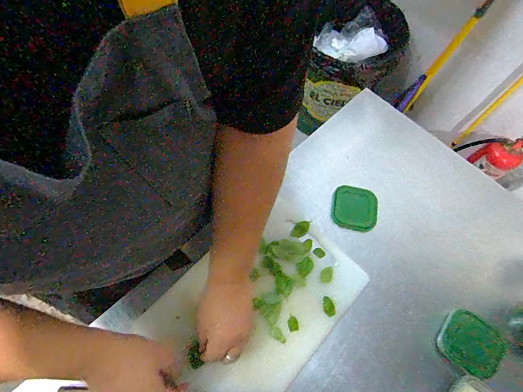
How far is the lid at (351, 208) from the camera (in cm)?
60.9
